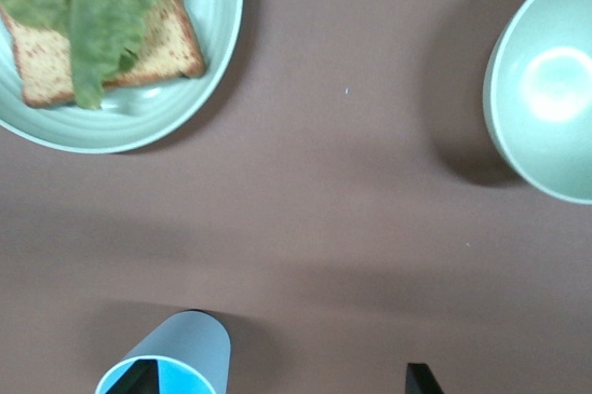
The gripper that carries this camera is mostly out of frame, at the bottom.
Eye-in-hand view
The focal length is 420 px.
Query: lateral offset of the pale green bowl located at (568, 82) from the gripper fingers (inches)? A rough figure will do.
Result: right 7 in
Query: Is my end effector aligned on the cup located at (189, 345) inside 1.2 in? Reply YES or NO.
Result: NO
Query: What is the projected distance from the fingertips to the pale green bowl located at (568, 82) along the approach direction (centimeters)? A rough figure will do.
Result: roughly 12 cm
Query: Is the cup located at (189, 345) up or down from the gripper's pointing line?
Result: down
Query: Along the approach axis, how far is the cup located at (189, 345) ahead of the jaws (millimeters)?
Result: roughly 100 mm
